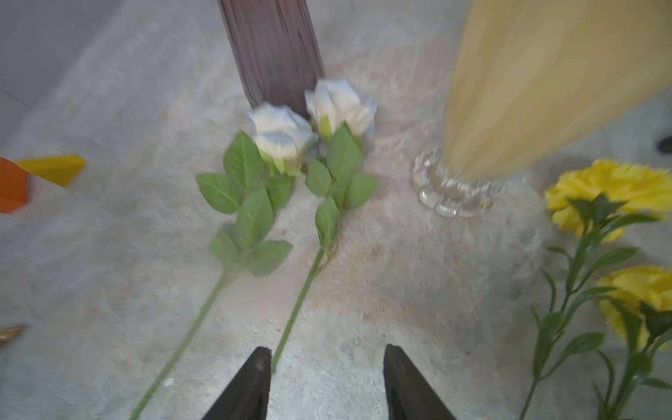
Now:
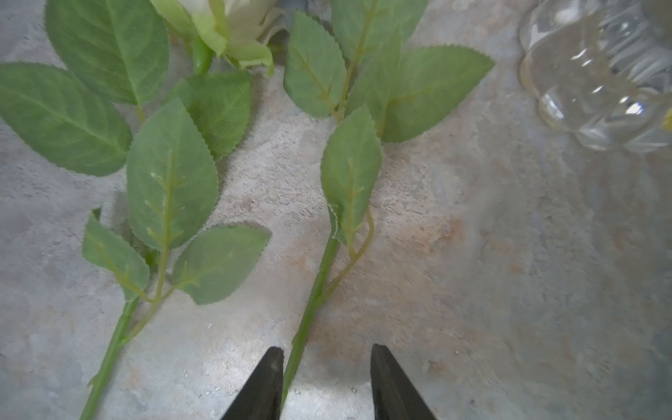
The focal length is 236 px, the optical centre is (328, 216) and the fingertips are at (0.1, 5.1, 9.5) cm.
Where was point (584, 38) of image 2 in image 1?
[432, 172]
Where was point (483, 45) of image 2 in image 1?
[395, 171]
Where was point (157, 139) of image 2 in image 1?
[253, 201]
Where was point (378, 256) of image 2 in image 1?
[341, 260]
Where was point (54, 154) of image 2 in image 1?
[214, 205]
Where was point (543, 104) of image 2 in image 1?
[420, 196]
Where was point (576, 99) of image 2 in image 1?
[434, 194]
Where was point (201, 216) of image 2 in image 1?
[262, 235]
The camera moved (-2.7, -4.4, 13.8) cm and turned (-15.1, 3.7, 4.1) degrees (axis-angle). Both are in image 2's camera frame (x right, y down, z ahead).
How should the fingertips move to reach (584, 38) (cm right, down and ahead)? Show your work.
Match in image 1: (432, 172)
Lens distortion: small
Without the rotation = (432, 172) rotated by (15.1, -3.7, -4.1) degrees = (417, 97)
Parallax in x = 417 − 584 = -167 px
Pixels from centre = 417 − 328 = 89 px
Depth = (focal length × move right − pixels from centre × move ahead) / parallax = (236 × (-2.7) − 89 × 13.8) / (-167) = (-637.2 − 1228.2) / (-167) = -1865.4 / (-167) = 11.2 cm
Right of the camera ≈ 12.2 cm
Down from the camera ≈ -7.9 cm
From the fingertips = (right, down, depth) − fingertips = (12.2, -7.9, 11.2) − (0.1, 5.1, 9.5) = (12.1, -13.0, 1.7) cm
Would the fingertips close on that exact spot? no
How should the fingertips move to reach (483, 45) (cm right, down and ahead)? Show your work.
Match in image 1: (395, 171)
Lens distortion: small
Without the rotation = (395, 171) rotated by (15.1, -3.7, -4.1) degrees = (378, 98)
Parallax in x = 378 − 483 = -105 px
Pixels from centre = 378 − 328 = 50 px
Depth = (focal length × move right − pixels from centre × move ahead) / parallax = (236 × (-2.7) − 50 × 13.8) / (-105) = (-637.2 − 690) / (-105) = -1327.2 / (-105) = 12.6 cm
Right of the camera ≈ 8.3 cm
Down from the camera ≈ -8.5 cm
From the fingertips = (right, down, depth) − fingertips = (8.3, -8.5, 12.6) − (0.1, 5.1, 9.5) = (8.2, -13.6, 3.1) cm
Would the fingertips close on that exact spot? no
